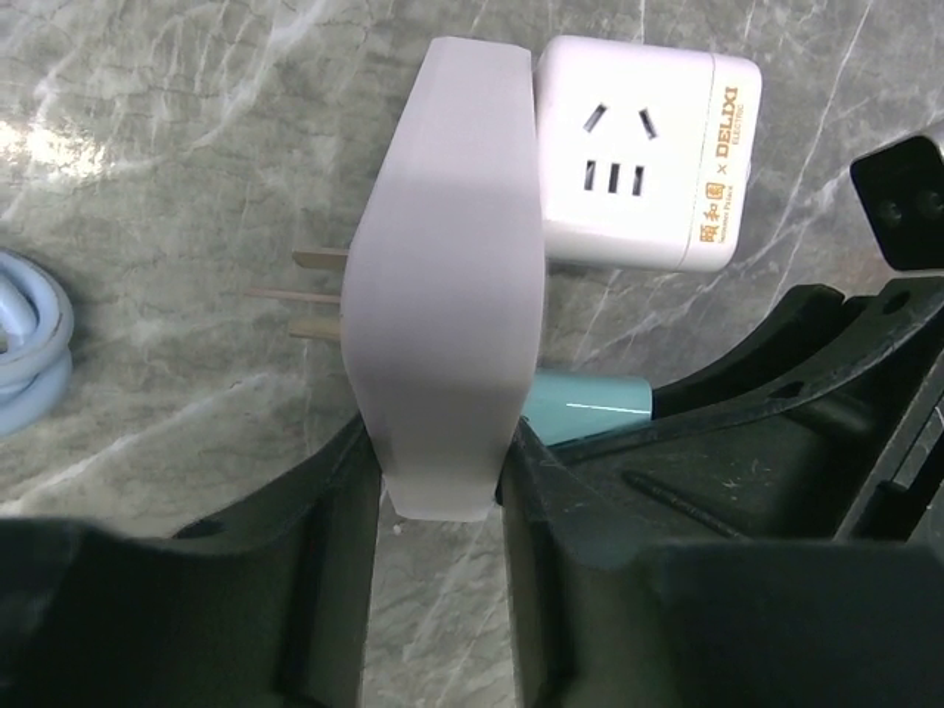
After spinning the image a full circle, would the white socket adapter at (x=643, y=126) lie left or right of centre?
right
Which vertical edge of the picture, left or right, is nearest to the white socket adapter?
right
